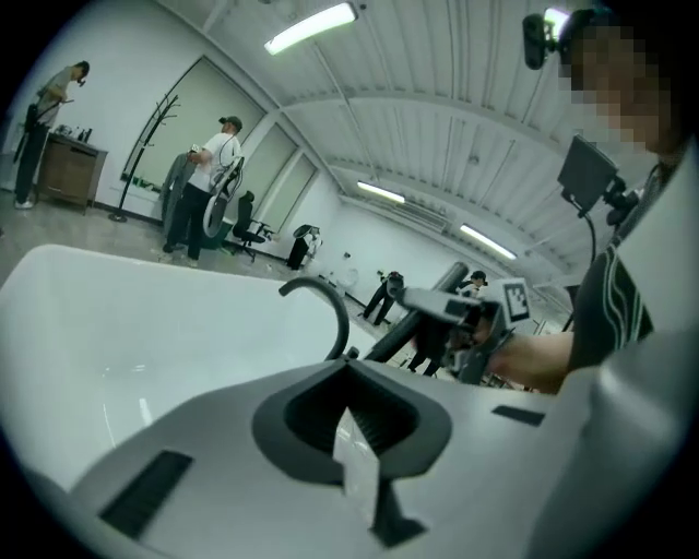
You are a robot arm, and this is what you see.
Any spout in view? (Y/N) Y
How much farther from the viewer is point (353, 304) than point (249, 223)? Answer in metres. 1.23
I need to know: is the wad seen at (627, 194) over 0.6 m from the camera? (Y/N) not in the image
